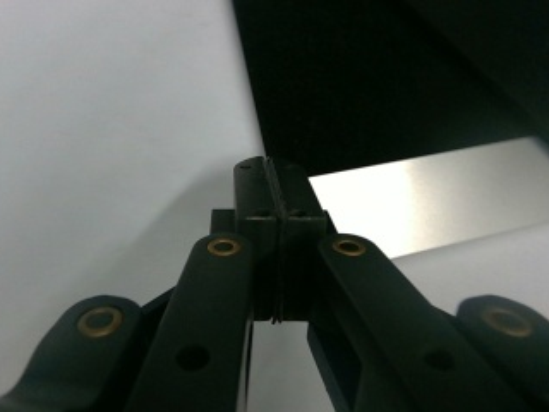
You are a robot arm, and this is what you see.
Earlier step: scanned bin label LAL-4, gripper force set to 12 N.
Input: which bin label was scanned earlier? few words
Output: Bin label LAL-4
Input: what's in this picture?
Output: A black two-finger gripper with brass-coloured rings at its joints over a white surface, with a black area and a flat, shiny silver strip beyond it.
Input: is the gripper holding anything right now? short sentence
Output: No, nothing is visible between its fingertips.
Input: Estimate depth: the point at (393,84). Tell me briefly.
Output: It's 12.8cm away.
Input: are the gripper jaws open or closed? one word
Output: Closed
